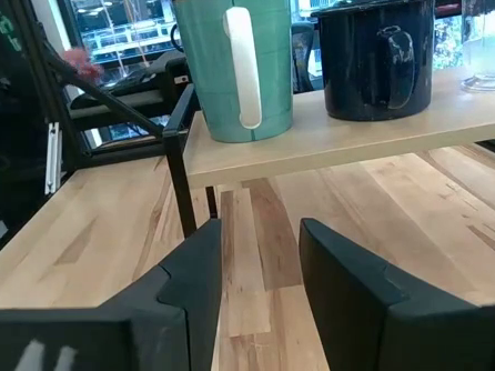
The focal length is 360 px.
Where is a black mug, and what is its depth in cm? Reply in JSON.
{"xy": [375, 31], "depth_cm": 25.8}
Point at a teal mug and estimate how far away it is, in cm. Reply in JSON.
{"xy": [232, 14], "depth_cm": 23.9}
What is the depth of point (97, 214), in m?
0.555
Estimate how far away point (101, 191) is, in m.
0.642
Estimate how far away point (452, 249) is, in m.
0.352
